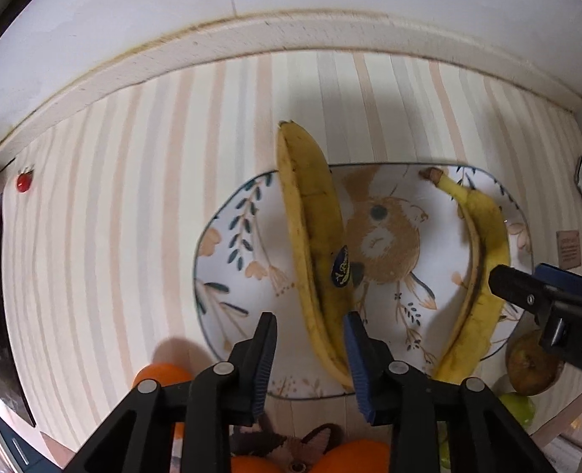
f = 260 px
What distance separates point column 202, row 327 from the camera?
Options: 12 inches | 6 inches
6 inches
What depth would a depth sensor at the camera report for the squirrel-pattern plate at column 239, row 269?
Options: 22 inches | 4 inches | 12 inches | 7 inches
7 inches
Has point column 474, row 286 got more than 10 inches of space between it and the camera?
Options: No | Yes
No
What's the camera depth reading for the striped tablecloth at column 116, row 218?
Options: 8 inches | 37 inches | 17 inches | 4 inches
8 inches
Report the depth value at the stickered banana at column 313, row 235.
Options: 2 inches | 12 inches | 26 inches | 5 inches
5 inches
